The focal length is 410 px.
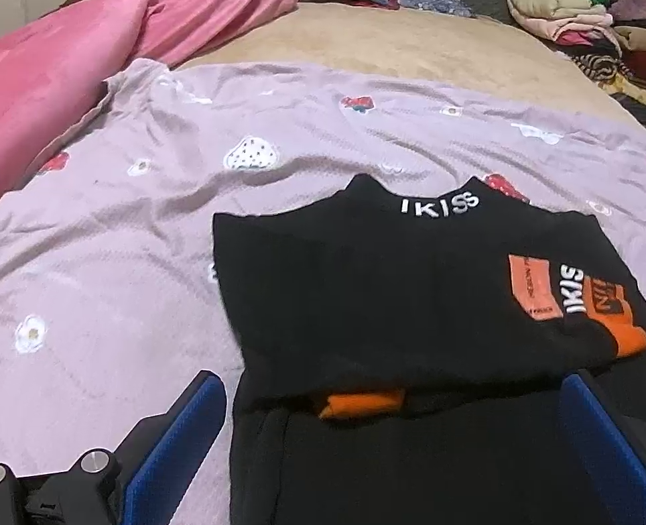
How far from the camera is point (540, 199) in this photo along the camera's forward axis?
44.0cm

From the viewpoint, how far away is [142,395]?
0.797ft

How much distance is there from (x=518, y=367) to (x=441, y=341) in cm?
5.6

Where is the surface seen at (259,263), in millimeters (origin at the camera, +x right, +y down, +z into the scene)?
(-48, 0, 312)

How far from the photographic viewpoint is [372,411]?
0.763 feet

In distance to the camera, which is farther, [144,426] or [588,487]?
[588,487]

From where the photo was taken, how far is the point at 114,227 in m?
0.343

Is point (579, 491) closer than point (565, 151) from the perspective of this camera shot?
Yes

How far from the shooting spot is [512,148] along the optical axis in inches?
20.66

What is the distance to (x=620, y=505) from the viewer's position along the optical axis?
0.058 m

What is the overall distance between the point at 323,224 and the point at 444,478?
0.730ft

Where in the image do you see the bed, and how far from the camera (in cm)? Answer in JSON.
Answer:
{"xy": [363, 37], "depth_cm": 100.3}

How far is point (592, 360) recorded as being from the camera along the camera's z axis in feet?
0.831

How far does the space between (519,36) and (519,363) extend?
1591 mm

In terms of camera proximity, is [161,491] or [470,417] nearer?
[161,491]

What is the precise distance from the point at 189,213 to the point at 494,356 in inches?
10.98

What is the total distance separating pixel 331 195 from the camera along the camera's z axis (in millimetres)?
375

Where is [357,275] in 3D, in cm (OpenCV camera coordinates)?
(2.6, 1.0, 31.4)

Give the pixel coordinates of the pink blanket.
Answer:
(22, 104)
